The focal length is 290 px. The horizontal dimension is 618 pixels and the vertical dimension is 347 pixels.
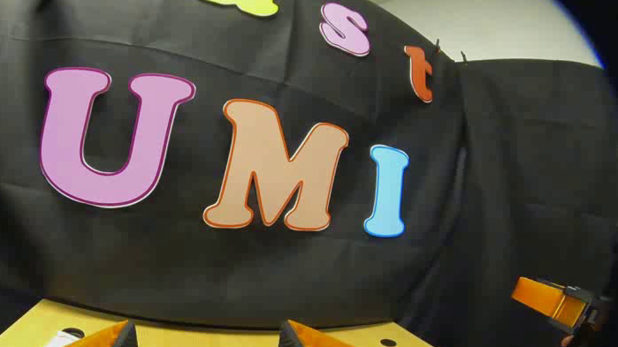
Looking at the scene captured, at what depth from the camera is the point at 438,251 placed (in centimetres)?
76.7

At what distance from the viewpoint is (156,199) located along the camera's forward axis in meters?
0.44

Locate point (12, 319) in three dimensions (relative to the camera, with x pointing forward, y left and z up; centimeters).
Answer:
(30.2, 68.1, -40.5)

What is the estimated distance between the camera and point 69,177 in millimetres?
364

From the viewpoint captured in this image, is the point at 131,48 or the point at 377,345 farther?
the point at 377,345

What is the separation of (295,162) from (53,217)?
482 millimetres

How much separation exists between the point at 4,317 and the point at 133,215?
525mm

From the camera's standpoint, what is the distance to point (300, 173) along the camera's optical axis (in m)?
0.53

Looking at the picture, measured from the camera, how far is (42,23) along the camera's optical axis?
0.30 meters

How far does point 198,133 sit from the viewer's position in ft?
1.50

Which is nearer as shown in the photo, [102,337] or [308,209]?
[102,337]

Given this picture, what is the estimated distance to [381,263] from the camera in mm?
647

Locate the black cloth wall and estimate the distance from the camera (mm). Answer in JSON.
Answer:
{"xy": [178, 259], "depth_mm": 470}

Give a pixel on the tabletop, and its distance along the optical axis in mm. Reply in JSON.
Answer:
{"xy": [195, 341], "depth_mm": 478}

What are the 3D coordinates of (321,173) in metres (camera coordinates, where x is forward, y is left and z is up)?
(0.553, -0.025, 0.000)

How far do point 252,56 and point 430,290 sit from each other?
2.902 feet

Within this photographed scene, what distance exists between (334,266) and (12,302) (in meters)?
0.79

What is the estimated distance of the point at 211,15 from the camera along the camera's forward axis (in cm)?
45.7

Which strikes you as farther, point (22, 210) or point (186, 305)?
point (186, 305)
